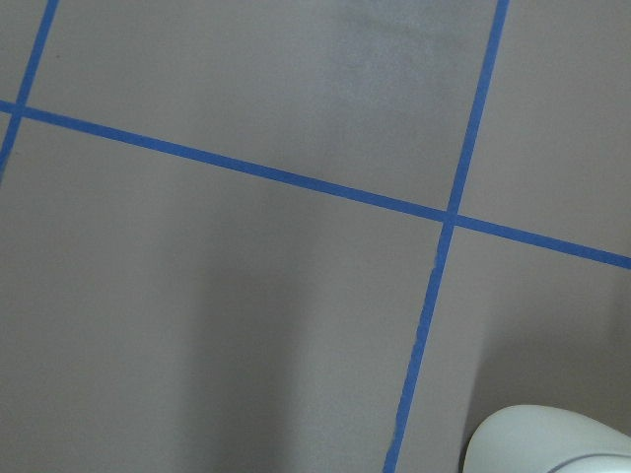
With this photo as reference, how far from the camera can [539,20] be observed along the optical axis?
1.345 ft

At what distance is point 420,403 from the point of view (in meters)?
0.390

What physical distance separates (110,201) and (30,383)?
17.4 centimetres

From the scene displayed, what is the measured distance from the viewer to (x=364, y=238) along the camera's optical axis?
40.1 cm

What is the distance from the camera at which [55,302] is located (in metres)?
0.402

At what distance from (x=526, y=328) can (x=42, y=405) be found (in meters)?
0.425

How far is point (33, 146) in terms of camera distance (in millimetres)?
412

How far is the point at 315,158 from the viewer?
0.406m

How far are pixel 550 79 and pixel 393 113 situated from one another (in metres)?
0.143

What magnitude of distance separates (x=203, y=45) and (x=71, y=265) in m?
0.230

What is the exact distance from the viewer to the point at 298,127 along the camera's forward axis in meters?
0.408

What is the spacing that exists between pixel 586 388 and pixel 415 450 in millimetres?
155

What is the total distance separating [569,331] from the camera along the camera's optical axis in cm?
39.2

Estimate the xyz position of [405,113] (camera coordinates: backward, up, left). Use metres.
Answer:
(-0.407, 0.108, -0.079)

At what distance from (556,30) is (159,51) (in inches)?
14.17

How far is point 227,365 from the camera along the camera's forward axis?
39.5cm

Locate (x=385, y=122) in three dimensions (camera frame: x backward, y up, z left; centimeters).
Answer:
(-40.7, 10.0, -6.1)

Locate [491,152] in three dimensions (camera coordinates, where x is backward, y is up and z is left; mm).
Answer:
(-403, 73, -155)
